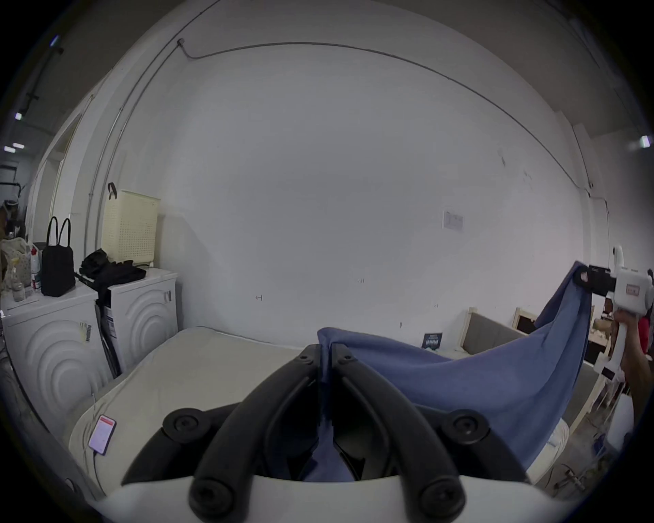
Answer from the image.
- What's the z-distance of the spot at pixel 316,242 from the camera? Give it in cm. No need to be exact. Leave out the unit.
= 120
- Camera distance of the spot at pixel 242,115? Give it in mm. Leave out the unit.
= 1114
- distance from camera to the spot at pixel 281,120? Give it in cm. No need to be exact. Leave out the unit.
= 113
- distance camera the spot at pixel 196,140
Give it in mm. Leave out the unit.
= 1106
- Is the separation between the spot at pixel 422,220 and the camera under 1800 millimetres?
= Yes.
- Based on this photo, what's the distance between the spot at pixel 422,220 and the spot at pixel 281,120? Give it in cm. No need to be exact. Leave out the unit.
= 124
